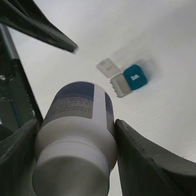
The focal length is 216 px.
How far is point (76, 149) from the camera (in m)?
0.102
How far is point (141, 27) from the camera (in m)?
0.376
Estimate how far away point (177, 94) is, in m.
0.349
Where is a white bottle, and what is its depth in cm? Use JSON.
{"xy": [74, 158], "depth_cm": 9.9}
